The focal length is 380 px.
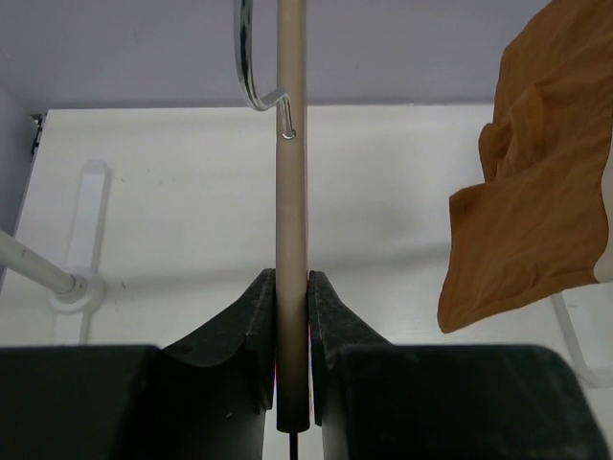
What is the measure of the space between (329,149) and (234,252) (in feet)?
0.723

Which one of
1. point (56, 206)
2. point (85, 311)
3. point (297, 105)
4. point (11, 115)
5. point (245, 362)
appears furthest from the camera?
point (11, 115)

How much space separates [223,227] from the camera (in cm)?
51.7

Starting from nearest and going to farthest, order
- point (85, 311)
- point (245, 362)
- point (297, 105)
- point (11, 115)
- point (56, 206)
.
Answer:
point (245, 362), point (297, 105), point (85, 311), point (56, 206), point (11, 115)

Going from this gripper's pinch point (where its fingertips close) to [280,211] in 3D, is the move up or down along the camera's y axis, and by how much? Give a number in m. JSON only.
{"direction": "up", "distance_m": 0.024}

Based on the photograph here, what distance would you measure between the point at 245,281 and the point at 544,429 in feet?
1.550

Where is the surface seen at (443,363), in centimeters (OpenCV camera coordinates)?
(1.2, 1.1, 3.3)

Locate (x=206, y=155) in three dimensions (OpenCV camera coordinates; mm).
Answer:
(-155, -120, 563)

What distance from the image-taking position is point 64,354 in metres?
0.034

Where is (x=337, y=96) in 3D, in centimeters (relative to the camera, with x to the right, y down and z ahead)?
(4.5, -22.2, 59.7)

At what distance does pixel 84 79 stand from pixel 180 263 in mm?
301

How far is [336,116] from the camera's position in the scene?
609 millimetres

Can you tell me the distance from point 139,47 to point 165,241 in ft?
0.849

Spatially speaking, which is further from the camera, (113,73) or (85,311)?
(113,73)

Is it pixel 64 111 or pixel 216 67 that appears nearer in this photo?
pixel 216 67

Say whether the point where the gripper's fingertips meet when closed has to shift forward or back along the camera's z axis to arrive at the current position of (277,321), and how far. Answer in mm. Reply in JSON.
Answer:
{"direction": "back", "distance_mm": 30}

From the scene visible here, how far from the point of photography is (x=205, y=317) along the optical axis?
1.533 ft

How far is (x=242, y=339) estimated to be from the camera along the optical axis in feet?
0.263

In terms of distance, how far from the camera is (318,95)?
0.592 m

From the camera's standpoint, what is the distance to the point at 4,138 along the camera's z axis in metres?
0.539

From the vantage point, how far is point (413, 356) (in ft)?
0.110

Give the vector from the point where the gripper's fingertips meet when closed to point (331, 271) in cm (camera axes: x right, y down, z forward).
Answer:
(3.6, 3.2, 35.2)

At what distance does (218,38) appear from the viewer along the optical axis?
488mm

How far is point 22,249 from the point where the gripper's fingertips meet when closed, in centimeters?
31.7

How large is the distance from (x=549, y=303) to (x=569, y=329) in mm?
40

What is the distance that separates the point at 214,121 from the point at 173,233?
197 mm

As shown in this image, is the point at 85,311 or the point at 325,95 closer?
the point at 85,311
